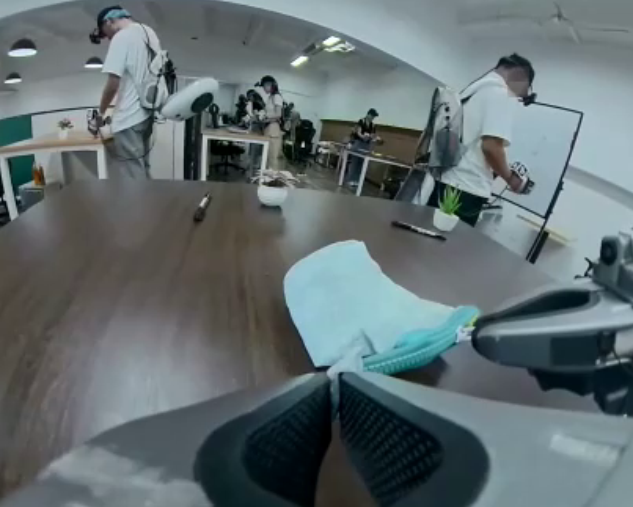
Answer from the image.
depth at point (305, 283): 0.217 m
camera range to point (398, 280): 0.326 m
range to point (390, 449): 0.069 m
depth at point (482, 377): 0.188 m
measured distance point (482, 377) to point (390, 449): 0.189 m
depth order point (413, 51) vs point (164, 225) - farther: point (413, 51)
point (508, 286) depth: 0.373 m
